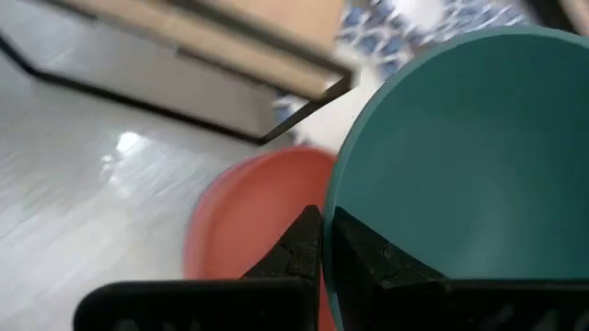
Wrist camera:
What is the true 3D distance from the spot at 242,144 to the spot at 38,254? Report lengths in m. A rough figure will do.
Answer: 0.20 m
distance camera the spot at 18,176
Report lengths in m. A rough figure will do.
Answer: 0.25 m
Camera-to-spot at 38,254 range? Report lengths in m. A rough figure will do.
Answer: 0.25 m
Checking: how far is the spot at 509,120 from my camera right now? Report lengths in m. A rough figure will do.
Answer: 0.13 m
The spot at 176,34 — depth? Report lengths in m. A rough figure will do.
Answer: 0.16 m
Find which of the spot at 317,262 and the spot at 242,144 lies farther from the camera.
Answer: the spot at 242,144
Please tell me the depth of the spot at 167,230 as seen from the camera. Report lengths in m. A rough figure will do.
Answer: 0.29 m
